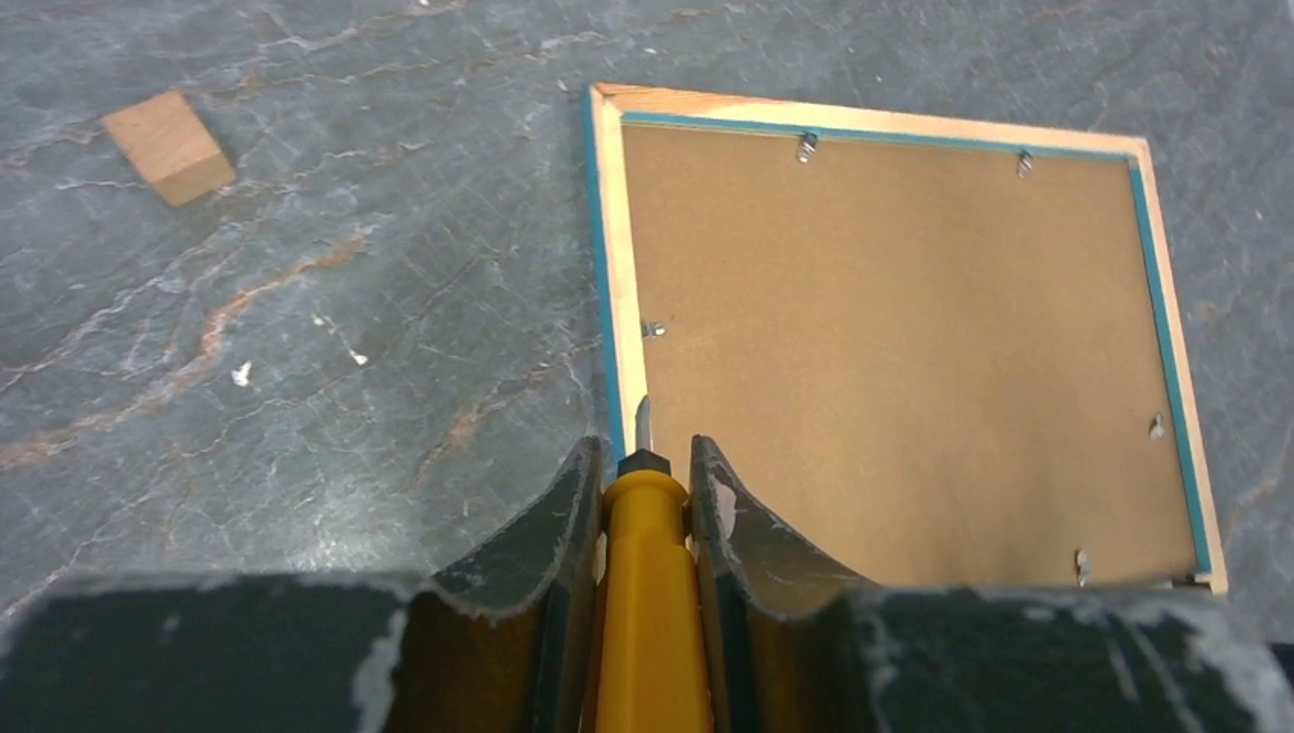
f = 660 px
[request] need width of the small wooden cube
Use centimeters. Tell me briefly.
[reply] A gripper closing on the small wooden cube needs an opening of about 2.9cm.
